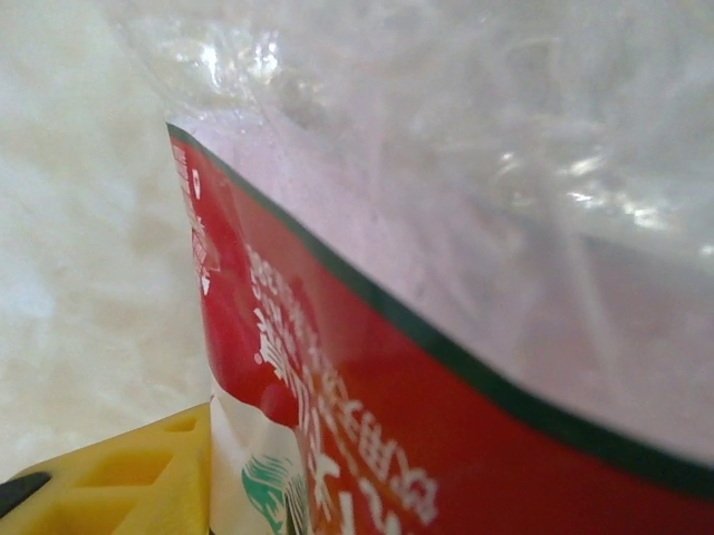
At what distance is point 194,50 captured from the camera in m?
0.10

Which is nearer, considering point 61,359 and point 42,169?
point 42,169

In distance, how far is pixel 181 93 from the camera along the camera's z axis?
9.9cm

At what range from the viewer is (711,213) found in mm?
96

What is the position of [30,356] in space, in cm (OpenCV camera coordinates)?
(-9.6, 2.6, 13.1)

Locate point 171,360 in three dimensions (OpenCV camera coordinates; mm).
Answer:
(-51, 26, 126)

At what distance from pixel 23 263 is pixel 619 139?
15.2 centimetres

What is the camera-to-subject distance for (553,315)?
0.353 ft

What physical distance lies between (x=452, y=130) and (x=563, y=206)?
31mm

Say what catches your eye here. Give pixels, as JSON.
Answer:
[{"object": "red-labelled bottle", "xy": [469, 367]}]

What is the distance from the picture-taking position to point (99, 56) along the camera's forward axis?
0.10 metres

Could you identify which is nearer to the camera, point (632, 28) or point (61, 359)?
point (632, 28)

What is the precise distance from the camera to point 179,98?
99 mm

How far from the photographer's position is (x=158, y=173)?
10.6cm

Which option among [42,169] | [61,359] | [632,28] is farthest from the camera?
[61,359]

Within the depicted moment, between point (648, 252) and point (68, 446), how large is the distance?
0.584ft

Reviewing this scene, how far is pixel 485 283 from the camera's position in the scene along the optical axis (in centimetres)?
10.7
